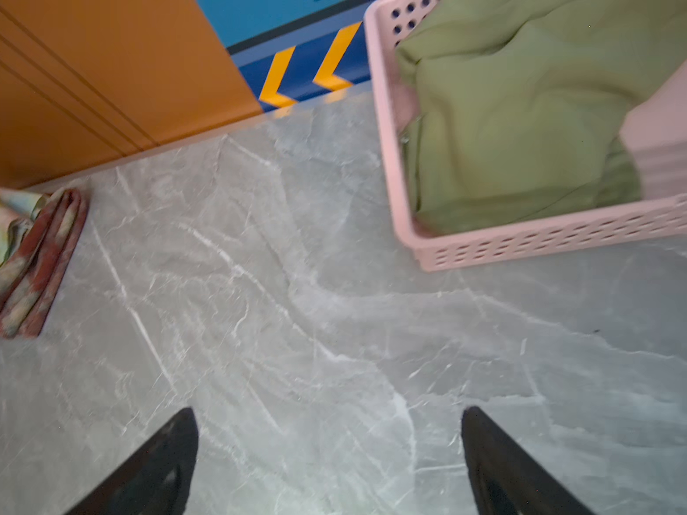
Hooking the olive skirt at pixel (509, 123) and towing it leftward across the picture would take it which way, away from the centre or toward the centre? Toward the centre.
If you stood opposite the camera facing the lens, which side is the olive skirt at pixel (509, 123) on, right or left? Left.
